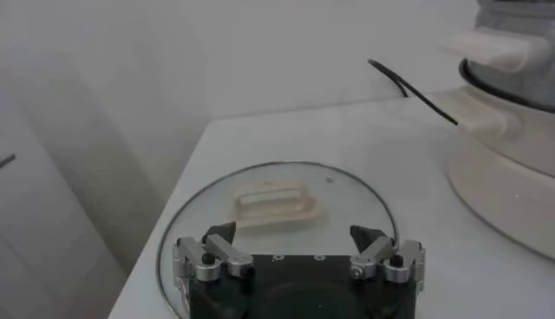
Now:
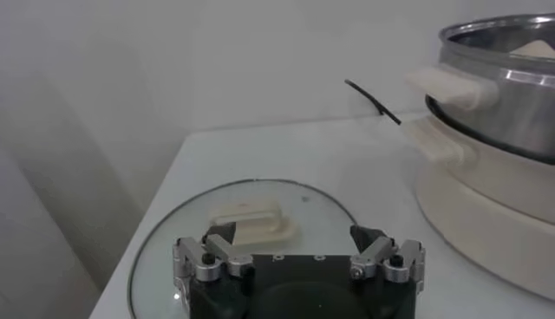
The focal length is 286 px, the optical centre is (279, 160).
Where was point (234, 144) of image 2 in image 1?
[255, 129]
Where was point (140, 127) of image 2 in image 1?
[162, 116]
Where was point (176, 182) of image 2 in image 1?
[199, 167]
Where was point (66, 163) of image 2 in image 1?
[92, 153]
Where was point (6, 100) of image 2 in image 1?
[37, 93]
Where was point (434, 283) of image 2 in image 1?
[471, 262]
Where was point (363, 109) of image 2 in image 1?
[388, 92]
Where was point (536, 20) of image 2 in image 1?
out of view
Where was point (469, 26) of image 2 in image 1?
out of view
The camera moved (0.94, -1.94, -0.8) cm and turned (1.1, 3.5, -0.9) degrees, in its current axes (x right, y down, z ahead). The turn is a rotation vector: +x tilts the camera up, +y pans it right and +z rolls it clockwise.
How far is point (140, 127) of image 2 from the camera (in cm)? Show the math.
In image 1: (162, 116)
Lens distortion: small
Without the rotation = (162, 116) rotated by (-1.1, -3.5, 0.9) degrees = (142, 118)
Parallax in y = 118 - 127 = -9 px, too small to triangulate
Depth ≈ 65.0 cm
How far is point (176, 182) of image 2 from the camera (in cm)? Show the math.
In image 1: (199, 167)
Lens distortion: small
Without the rotation = (199, 167) rotated by (-1.1, -3.5, 0.9) degrees = (180, 171)
Parallax in y = 171 - 182 = -11 px
Pixels from centre = 171 - 160 = 11 px
Depth = (focal length · move down - pixels from centre · move ahead) / parallax = (286 · (-1.94) - 11 · (-0.8)) / (-11) = (-554.84 - (-8.8)) / (-11) = -546.04 / (-11) = 49.6 cm
